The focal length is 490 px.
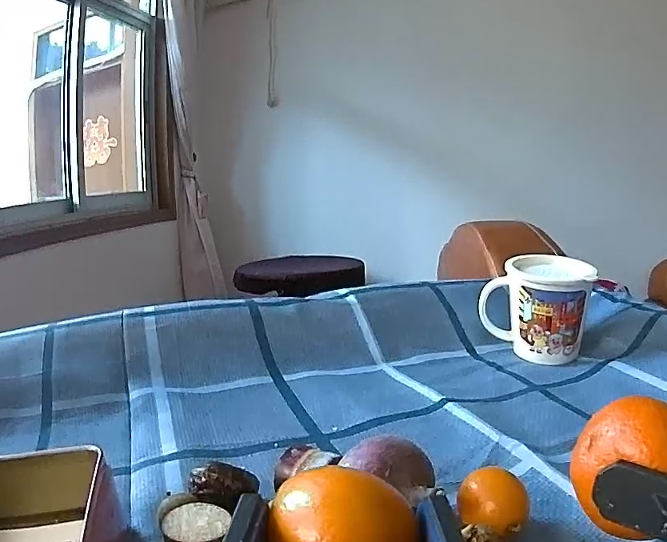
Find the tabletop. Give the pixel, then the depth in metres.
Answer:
(253, 390), 0.402 metres

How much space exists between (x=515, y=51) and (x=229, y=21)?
157.9cm

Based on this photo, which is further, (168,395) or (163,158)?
(163,158)

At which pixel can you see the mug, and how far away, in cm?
(544,318), 45.5 cm

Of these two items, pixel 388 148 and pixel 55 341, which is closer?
pixel 55 341

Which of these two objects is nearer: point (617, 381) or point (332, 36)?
point (617, 381)

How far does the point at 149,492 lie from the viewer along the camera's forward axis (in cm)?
25.8

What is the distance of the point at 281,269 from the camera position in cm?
230.4

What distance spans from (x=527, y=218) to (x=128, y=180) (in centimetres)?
206.6

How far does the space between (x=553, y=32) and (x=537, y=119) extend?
54.9 cm

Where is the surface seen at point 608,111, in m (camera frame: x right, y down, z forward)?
(1.490, -0.969, 2.346)

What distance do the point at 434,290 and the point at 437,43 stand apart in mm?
2324

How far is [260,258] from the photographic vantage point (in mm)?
2790

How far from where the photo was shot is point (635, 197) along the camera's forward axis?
239.6cm

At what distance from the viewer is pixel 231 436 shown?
0.33 m

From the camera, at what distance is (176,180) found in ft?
8.12

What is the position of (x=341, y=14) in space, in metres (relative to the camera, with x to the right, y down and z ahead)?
(0.037, -1.452, 2.493)

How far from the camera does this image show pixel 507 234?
1.55m

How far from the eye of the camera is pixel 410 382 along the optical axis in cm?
41.7
